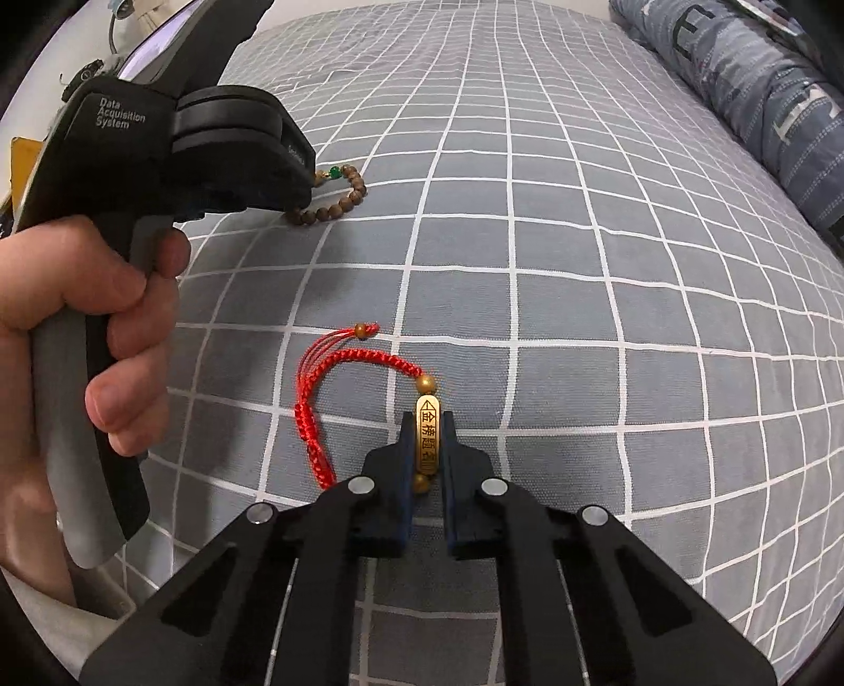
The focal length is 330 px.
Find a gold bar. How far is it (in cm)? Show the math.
Position in the image: (426, 406)
Endpoints: (427, 394), (427, 475)
Apparent size = 475 - 394 = 81 px
Physical size ≈ 2.9 cm
Distance = focal length × physical size / apparent size = 330 × 2.9 / 81 = 11.8 cm
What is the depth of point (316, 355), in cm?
13.1
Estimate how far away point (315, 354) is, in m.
0.131
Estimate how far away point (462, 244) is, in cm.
15.6
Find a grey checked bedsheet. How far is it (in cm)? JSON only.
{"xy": [620, 306], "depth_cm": 13.5}
